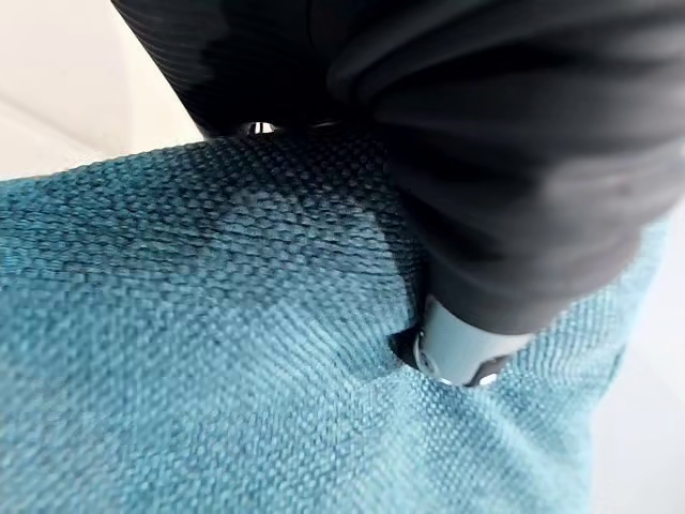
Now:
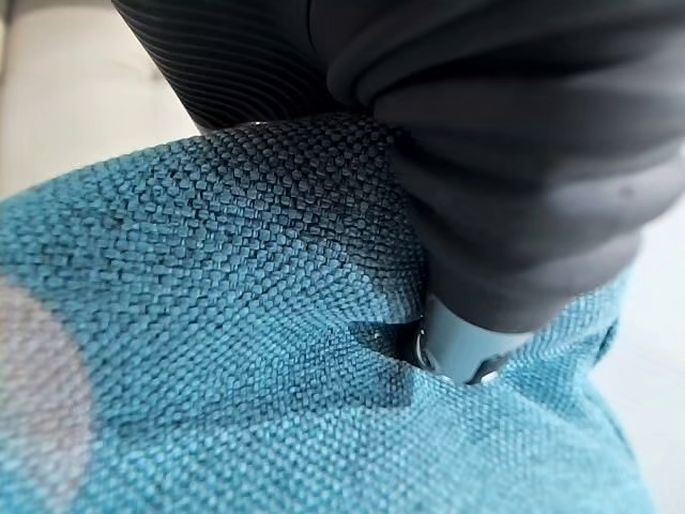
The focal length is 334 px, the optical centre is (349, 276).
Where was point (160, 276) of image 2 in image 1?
moved
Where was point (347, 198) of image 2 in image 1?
moved
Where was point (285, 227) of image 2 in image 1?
moved
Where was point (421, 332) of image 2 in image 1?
on the gripper
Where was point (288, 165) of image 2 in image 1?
moved
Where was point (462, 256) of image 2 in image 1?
on the gripper
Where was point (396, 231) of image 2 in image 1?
moved
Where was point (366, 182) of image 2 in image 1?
moved
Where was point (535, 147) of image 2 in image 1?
on the gripper
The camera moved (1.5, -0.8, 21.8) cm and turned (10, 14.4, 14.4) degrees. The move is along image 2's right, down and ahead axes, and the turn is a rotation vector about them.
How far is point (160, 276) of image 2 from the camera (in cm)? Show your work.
Match in image 1: it moved, so can't triangulate
Depth by eye ~ 6.6 cm
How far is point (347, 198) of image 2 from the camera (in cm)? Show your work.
Match in image 1: it moved, so can't triangulate
Depth by eye ~ 7.2 cm
